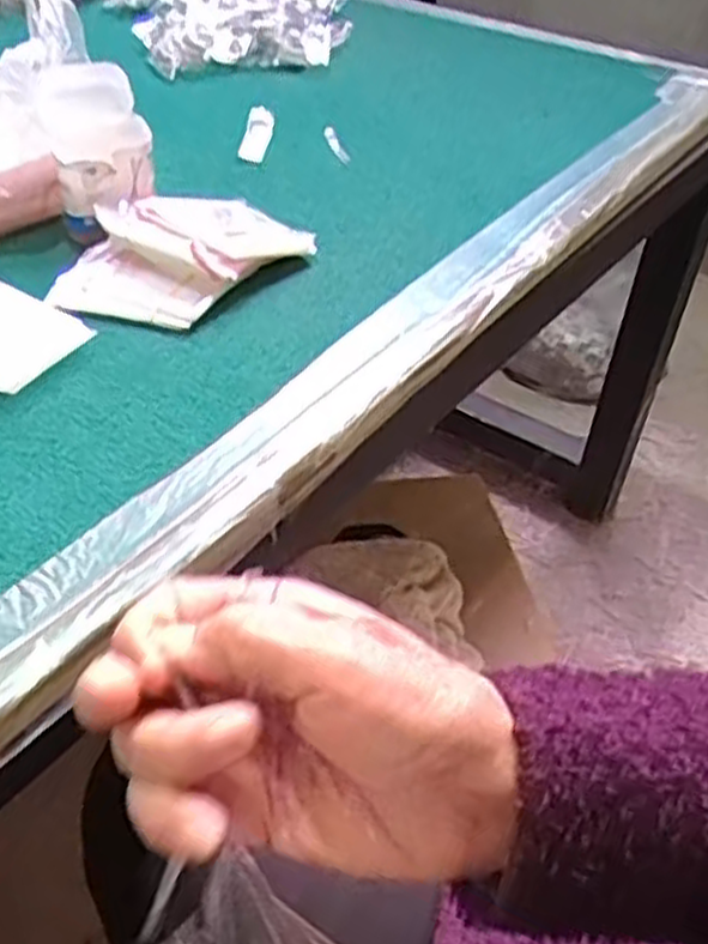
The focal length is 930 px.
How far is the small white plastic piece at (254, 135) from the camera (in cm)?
74.0
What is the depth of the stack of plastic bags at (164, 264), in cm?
60.3
